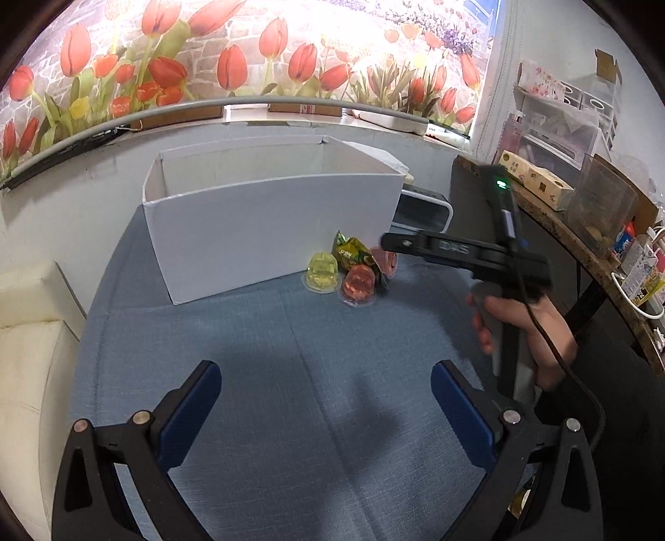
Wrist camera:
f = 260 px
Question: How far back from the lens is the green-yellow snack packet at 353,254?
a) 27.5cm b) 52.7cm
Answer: a) 27.5cm

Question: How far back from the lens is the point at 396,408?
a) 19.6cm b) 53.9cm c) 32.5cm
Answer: a) 19.6cm

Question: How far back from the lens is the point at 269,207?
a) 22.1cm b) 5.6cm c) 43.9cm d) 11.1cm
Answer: a) 22.1cm

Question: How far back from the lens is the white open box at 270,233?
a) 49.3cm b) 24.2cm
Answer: b) 24.2cm

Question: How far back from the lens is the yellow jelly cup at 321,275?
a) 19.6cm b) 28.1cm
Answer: b) 28.1cm

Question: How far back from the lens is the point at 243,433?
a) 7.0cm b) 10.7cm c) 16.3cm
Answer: c) 16.3cm

